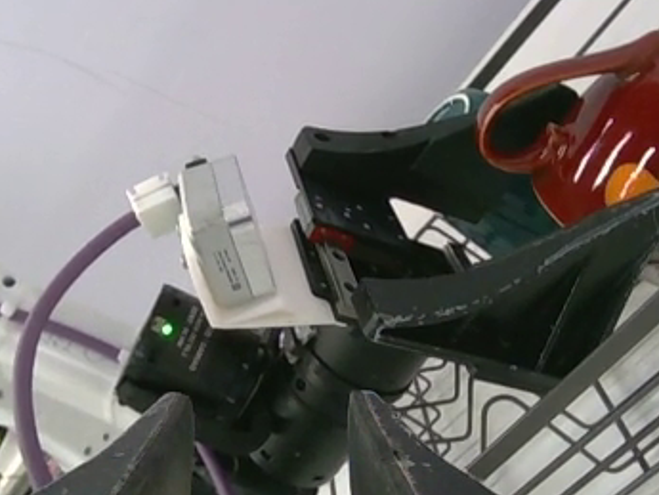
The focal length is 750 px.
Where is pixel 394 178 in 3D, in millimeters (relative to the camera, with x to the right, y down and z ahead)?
(29, -31, 344)

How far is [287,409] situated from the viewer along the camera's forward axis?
0.337 m

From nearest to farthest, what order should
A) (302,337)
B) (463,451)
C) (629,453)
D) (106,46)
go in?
(302,337)
(629,453)
(463,451)
(106,46)

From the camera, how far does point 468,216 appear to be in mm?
364

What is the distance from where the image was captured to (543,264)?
0.266 meters

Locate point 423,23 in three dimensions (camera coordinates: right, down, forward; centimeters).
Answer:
(9.8, -23.6, 81.9)

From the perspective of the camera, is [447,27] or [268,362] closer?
[268,362]

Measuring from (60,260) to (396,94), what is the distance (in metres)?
0.449

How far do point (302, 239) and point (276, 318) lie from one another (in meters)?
0.038

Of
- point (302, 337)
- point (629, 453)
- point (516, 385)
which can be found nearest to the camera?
point (516, 385)

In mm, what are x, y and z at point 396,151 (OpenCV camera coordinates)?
(29, -42, 337)

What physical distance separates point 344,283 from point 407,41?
598mm

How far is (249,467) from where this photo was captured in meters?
0.367

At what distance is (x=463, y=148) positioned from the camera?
13.38 inches

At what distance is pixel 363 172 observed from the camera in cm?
34.0

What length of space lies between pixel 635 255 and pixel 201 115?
63.7cm

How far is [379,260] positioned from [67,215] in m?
0.661

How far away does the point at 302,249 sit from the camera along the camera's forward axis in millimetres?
285

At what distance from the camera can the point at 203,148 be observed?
0.857 m

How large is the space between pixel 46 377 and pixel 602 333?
28.2cm

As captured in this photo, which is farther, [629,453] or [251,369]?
[629,453]

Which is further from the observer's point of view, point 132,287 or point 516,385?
point 132,287

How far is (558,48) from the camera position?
2.115 ft
